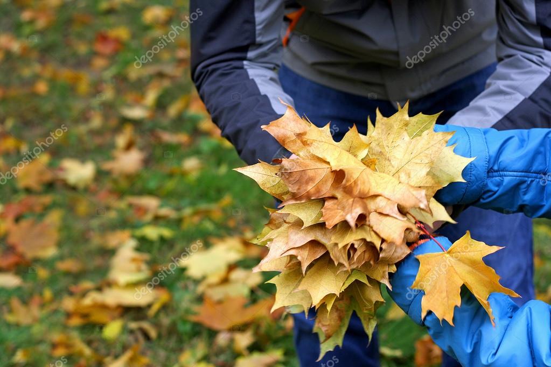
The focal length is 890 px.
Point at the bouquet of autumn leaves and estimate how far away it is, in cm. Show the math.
Location: (355, 217)
Endpoints: (320, 358), (406, 104)
Size in the image = √((406 − 320)² + (358 − 104)²) = 268 px
Actual size ≈ 37.5 cm
Depth = focal length × actual size ÷ size in the image = 890 × 37.5 ÷ 268 = 124.5 cm
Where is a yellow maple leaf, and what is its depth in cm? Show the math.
Location: (457, 275)
Endpoints: (411, 287), (502, 247)
Size in the image = √((502 − 411)² + (287 − 247)²) = 99 px
Actual size ≈ 13.6 cm
Depth = focal length × actual size ÷ size in the image = 890 × 13.6 ÷ 99 = 122.3 cm
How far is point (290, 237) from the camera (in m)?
1.236
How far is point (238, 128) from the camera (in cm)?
141.8
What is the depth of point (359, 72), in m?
1.567
